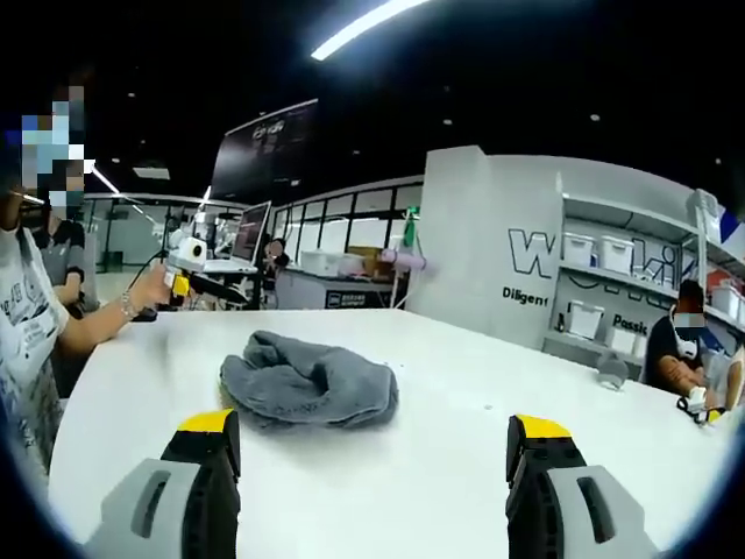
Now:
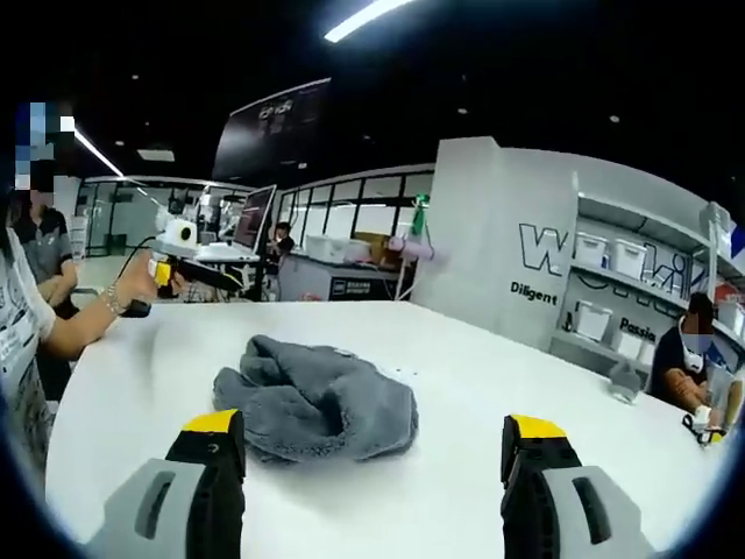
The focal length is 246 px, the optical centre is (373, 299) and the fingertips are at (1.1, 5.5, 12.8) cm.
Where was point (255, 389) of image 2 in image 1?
[256, 370]
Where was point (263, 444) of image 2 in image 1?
[262, 408]
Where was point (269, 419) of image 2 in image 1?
[267, 389]
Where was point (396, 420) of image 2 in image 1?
[375, 388]
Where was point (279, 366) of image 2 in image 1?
[277, 351]
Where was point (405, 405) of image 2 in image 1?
[384, 379]
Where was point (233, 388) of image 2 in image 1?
[237, 370]
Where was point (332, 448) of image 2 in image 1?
[319, 404]
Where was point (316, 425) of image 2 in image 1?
[307, 391]
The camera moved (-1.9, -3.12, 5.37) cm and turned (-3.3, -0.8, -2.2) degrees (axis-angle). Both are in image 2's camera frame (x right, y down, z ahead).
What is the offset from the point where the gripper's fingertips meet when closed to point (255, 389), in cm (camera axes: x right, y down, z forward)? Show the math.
Match in image 1: (256, 370)
Lens distortion: too large to triangulate
Depth by eye: about 23.3 cm
Right of the camera: about -13.0 cm
Down from the camera: about 9.7 cm
From the fingertips = (right, down, depth) - fingertips = (-13.0, 9.7, 23.3) - (1.1, 5.5, 12.8) = (-14.1, 4.2, 10.5) cm
Between the fingers? no
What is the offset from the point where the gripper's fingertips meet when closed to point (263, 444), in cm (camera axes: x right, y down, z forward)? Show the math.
Match in image 1: (262, 408)
Lens distortion: too large to triangulate
Depth by eye: about 17.4 cm
Right of the camera: about -9.8 cm
Down from the camera: about 12.8 cm
From the fingertips = (right, down, depth) - fingertips = (-9.8, 12.8, 17.4) - (1.1, 5.5, 12.8) = (-10.9, 7.3, 4.6) cm
Between the fingers? no
